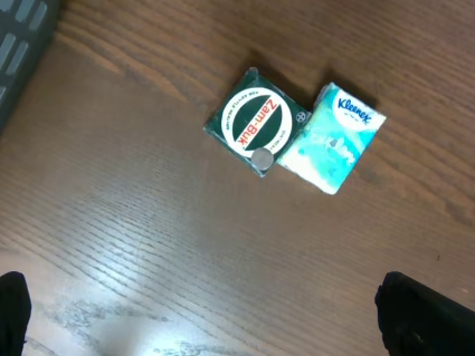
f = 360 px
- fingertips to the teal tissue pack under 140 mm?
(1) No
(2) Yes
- 1
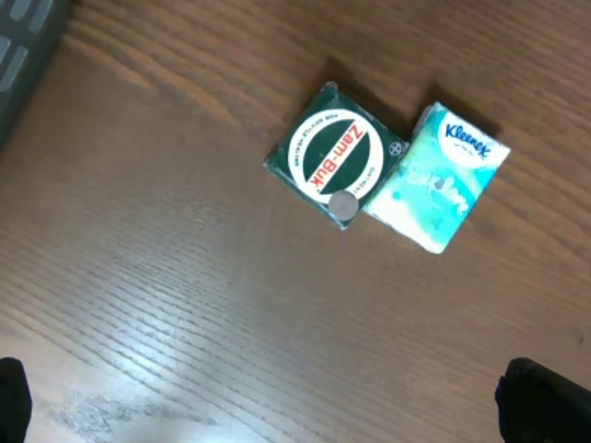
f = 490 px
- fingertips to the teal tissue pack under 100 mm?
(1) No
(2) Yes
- 1
